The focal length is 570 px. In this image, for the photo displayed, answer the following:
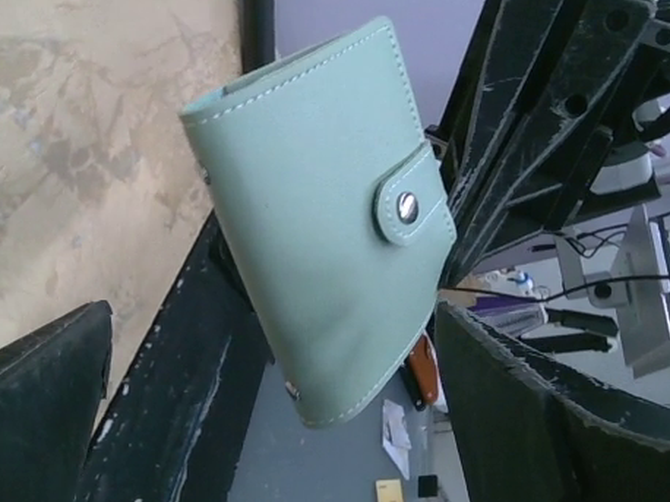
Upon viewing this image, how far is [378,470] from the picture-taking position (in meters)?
0.640

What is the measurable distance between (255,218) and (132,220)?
23.2cm

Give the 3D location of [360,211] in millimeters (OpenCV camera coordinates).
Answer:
(7, -11, 161)

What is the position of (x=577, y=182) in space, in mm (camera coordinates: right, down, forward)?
(102, -29, 244)

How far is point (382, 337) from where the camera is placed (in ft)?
0.587

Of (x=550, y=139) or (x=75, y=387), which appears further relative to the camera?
(x=550, y=139)

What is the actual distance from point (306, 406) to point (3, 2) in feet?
0.879

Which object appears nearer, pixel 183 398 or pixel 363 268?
pixel 363 268

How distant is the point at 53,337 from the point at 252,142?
61mm

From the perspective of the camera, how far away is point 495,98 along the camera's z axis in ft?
0.713

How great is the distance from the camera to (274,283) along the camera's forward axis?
15.2 cm

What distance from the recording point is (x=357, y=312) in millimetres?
170

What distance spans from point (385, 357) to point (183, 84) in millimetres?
343

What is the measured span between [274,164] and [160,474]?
0.242 meters

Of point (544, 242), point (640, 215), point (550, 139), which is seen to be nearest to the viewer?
point (550, 139)

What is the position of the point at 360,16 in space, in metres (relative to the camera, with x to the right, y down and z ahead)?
(0.031, -0.286, 0.685)

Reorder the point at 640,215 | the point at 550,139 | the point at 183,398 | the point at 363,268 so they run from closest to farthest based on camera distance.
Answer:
the point at 363,268 → the point at 550,139 → the point at 183,398 → the point at 640,215

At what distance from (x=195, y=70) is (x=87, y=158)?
7.24 inches

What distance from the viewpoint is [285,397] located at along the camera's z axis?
0.472 m

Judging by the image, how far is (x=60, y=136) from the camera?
0.996 feet

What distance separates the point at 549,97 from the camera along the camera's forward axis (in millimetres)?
212

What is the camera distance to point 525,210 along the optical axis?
0.825 ft

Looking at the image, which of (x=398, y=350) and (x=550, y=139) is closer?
(x=398, y=350)
